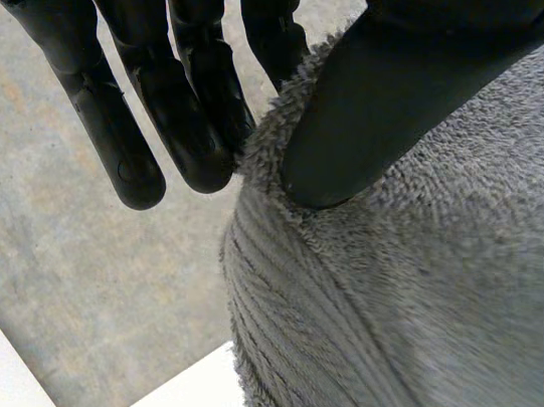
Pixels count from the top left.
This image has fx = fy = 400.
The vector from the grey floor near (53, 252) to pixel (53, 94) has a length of eleven inches.
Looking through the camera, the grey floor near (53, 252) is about twenty-seven inches away.
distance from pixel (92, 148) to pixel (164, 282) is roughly eleven inches
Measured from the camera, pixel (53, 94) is twenty-six inches away.
